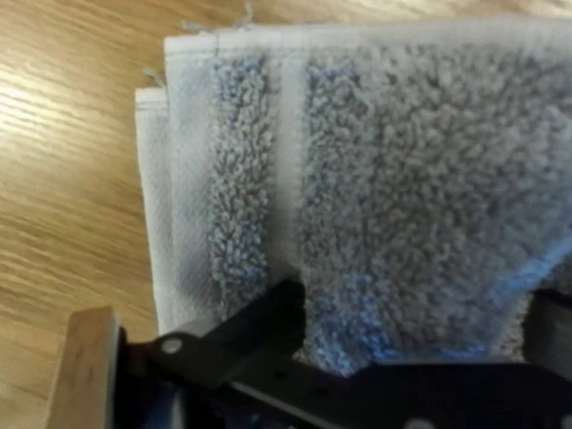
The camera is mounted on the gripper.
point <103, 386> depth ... 8.6 cm
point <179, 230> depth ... 14.3 cm
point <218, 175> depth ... 12.9 cm
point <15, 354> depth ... 19.1 cm
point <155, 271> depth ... 16.3 cm
